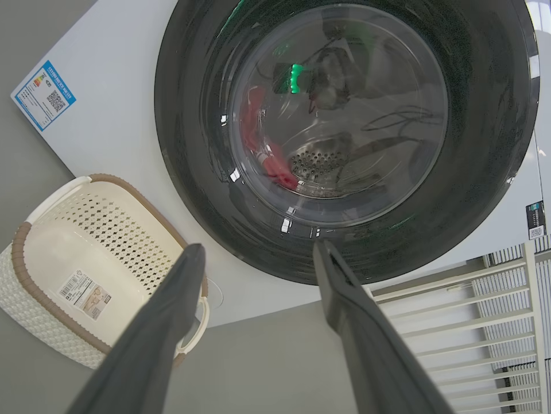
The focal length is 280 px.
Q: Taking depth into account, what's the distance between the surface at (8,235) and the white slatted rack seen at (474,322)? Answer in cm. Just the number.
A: 173.0
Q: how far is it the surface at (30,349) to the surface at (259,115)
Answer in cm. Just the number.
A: 43.9
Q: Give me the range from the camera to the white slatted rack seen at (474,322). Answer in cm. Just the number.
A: 135.5
